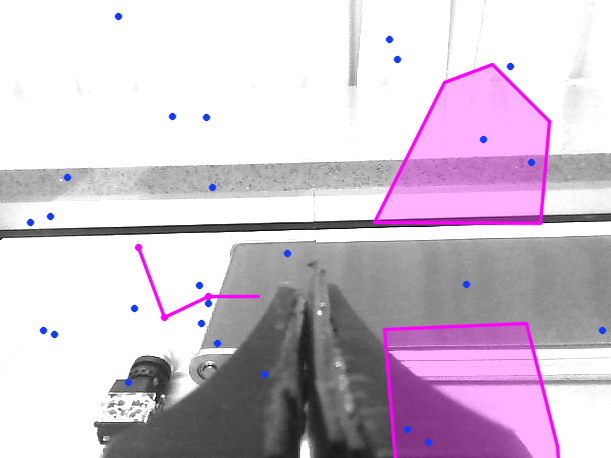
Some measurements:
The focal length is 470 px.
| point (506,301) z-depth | 34.3 cm |
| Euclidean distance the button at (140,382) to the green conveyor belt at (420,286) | 21.8 cm |
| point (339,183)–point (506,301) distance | 29.4 cm |
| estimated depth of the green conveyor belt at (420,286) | 36.6 cm |
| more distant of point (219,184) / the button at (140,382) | point (219,184) |
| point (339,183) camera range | 60.0 cm |
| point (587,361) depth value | 30.0 cm |
